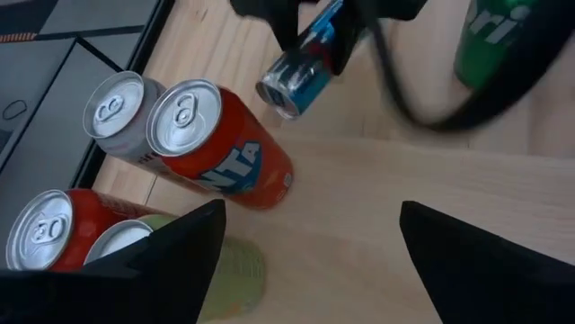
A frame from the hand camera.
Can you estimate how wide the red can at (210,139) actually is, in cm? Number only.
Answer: 6.0
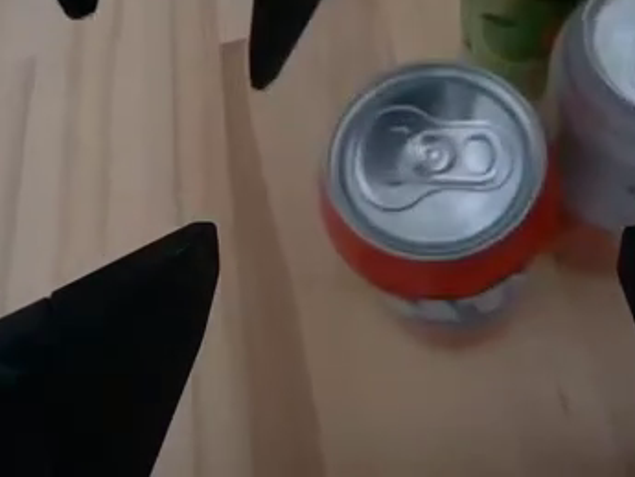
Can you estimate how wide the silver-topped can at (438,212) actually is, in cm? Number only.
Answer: 6.3
